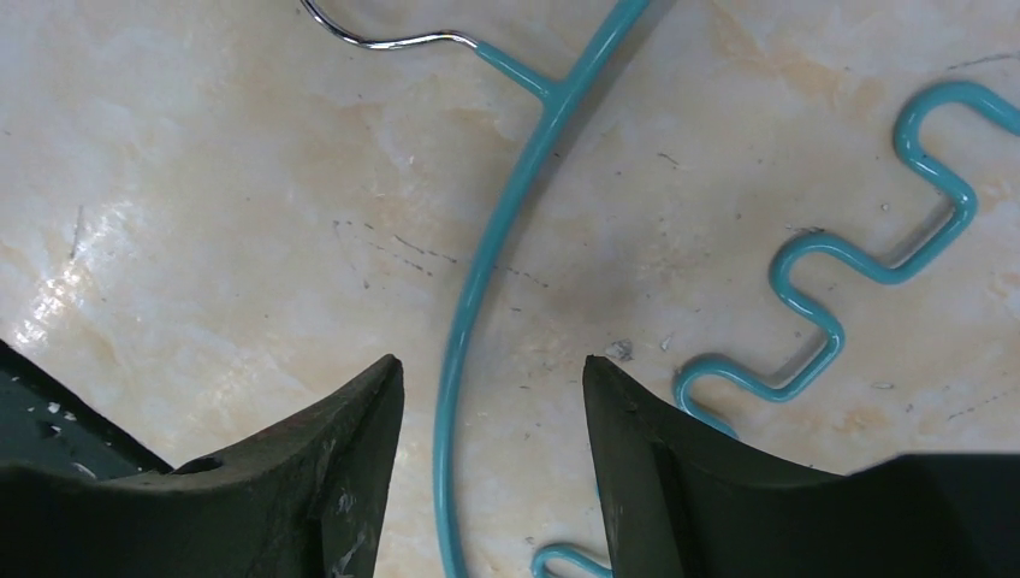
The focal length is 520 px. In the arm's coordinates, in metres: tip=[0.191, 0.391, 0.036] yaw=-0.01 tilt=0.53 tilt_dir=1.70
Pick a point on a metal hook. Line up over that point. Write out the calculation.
Metal hook: pixel (444, 35)
Spot straight below the gripper: (502, 333)
Offset right in the picture ≈ -0.016 m
Offset up in the picture ≈ 0.088 m
Picture right, in the arm's axes = (cos(yaw), sin(yaw)) = (cos(-0.01), sin(-0.01)) = (1.000, -0.010)
Picture up, in the arm's axes = (-sin(yaw), cos(yaw)) = (0.010, 1.000)
Move = offset right × picture right + offset up × picture up = -0.016 × (1.000, -0.010) + 0.088 × (0.010, 1.000) = (-0.015, 0.088) m
Target = tip + move = (0.191, 0.391) + (-0.015, 0.088) = (0.176, 0.479) m
Distance to move = √((-0.015)² + 0.088²) = 0.089 m
Already lined up (within 0.02 m)? 0.089 ≥ 0.02, so no
